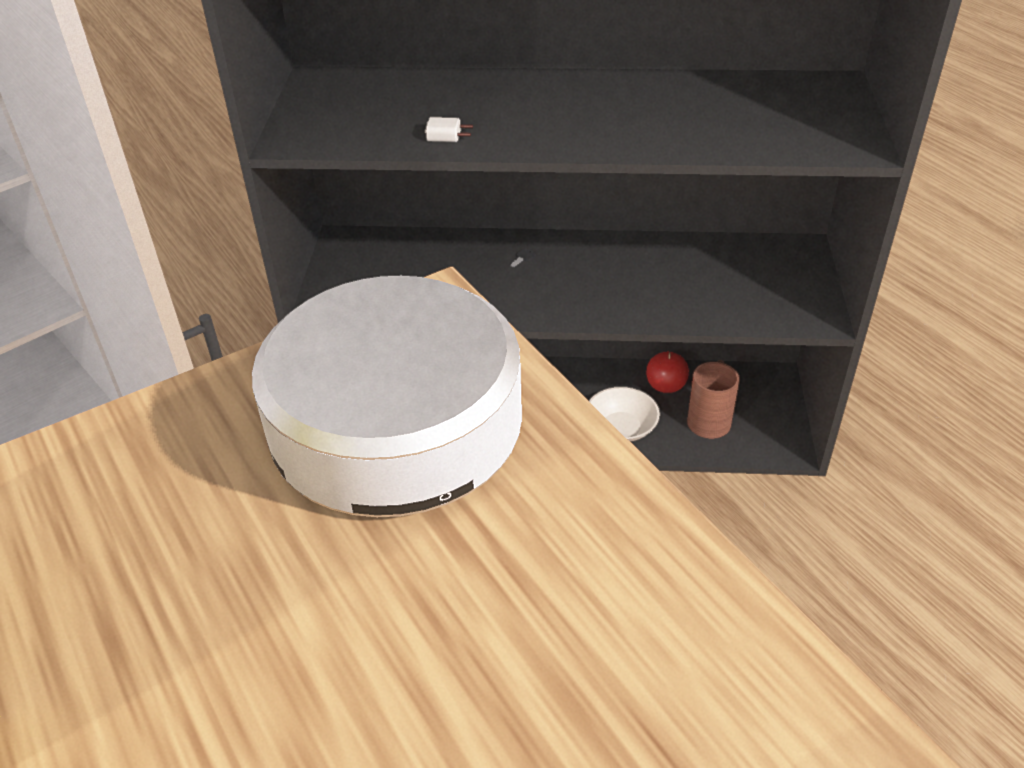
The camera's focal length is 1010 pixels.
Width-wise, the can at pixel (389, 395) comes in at 8.1 cm.
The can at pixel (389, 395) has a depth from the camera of 30.4 cm.
